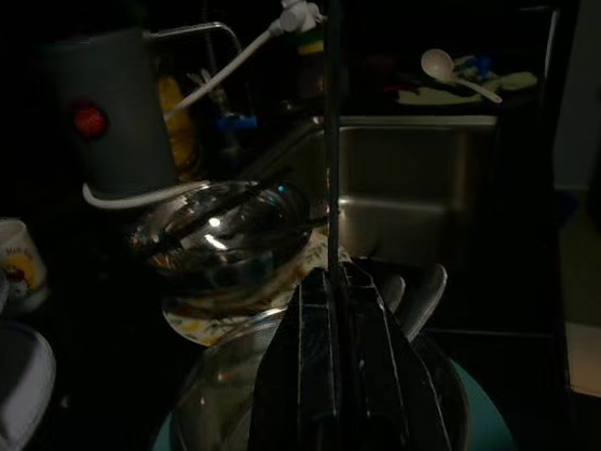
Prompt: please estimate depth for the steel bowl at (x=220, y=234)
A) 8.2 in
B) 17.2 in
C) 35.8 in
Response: B)

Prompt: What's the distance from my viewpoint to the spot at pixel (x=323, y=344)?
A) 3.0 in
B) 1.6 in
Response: A)

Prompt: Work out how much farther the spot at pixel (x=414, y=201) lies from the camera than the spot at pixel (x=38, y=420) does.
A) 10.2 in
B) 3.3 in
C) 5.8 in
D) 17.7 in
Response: D)

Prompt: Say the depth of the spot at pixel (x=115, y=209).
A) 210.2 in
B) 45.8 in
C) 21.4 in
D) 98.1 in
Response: C)

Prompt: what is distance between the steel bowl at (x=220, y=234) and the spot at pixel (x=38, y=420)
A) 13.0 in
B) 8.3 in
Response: B)

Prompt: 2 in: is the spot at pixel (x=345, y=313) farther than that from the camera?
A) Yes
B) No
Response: A)

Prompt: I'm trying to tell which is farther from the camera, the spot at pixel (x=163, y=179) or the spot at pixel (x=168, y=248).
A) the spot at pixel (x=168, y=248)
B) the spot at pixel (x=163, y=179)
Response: B)

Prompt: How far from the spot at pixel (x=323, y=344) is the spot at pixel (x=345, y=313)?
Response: 0.4 in

